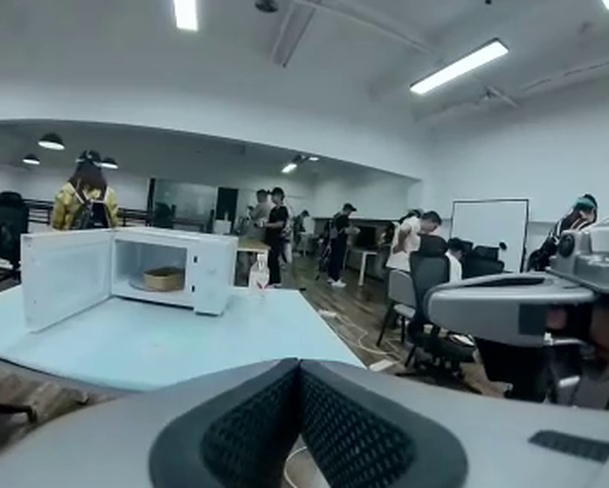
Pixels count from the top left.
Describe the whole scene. A wide-angle view shows a large indoor room with white walls and a dark wood-look floor, where several people are standing or sitting. In front, a microwave sits on a pale table beside a bottle. Grey and black robot parts fill the bottom and right edges of the view.
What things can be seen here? A white microwave, a table, a bottle, several people, office chairs, a whiteboard, ceiling lights and parts of a robot.
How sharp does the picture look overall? Somewhat soft and blurry
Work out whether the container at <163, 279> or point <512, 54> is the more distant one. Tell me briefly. point <512, 54>
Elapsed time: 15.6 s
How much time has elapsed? 15.6 s
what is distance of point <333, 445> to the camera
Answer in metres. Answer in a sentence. It's roughly 0.08 m from the lens.
